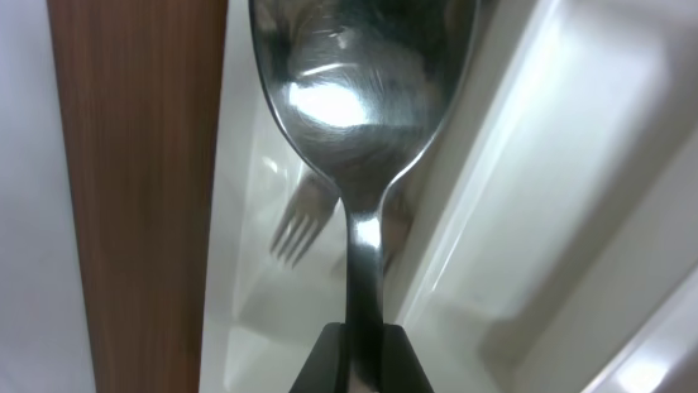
Quick one: depth of pixel 228,109, in m? 0.195 metres.
What is the true 3D distance from pixel 368,310 to pixel 228,109, in m? 0.142 metres.
Quick one: depth of pixel 65,346, in m? 0.418 metres.
